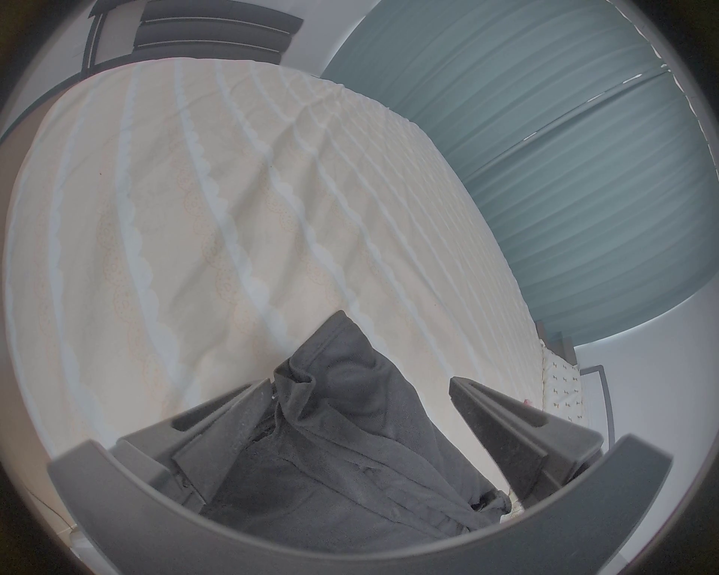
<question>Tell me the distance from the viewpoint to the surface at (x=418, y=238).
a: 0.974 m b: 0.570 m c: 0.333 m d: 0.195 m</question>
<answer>c</answer>
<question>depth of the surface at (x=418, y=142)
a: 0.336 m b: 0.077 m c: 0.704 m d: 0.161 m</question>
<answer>c</answer>
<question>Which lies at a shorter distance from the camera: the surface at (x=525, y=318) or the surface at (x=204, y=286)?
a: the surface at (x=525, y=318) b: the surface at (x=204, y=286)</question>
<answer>b</answer>
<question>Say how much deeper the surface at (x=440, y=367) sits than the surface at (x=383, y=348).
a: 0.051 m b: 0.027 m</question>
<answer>a</answer>
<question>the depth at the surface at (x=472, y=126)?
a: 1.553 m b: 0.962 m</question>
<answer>b</answer>
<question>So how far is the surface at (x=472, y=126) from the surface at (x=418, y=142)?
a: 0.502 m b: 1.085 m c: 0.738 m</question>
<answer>c</answer>
